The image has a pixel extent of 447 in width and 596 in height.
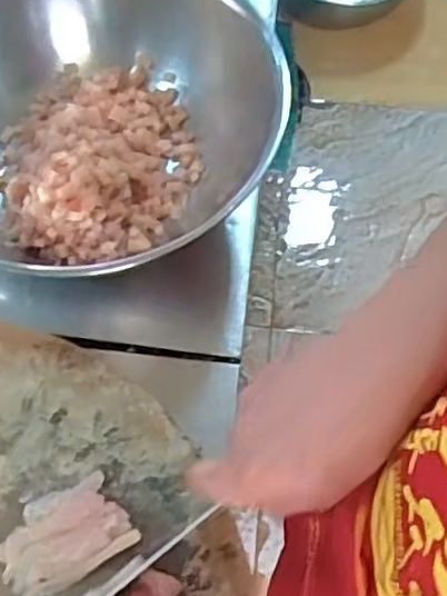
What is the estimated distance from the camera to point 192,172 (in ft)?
2.154

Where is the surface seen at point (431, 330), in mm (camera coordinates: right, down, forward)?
(106, 17, 357)

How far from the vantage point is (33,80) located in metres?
0.635

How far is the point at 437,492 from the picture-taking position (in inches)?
12.64

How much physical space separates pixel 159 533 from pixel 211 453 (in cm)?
11.9

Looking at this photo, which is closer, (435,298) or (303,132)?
(435,298)

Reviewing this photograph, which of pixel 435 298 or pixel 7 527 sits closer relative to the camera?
pixel 435 298

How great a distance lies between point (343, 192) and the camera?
1.581 metres

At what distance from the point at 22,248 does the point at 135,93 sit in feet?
0.665

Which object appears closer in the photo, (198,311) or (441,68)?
(198,311)

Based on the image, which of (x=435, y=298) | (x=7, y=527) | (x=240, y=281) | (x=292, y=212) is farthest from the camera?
(x=292, y=212)

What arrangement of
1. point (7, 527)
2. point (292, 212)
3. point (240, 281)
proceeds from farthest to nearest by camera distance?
point (292, 212), point (240, 281), point (7, 527)

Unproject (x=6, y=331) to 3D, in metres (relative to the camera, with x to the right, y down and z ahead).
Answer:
(-0.170, 0.027, 0.526)

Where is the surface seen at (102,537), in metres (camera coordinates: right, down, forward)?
(-0.083, 0.163, 0.467)

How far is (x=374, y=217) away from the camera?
155.8 centimetres

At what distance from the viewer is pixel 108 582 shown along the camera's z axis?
0.462m

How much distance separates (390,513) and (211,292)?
303 millimetres

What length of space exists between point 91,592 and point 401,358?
0.262 metres

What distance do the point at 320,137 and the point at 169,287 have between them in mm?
1104

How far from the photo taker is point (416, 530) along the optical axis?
33.7 centimetres

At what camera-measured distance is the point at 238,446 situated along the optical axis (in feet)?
1.265

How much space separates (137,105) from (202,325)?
237 mm

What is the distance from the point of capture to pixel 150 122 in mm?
675
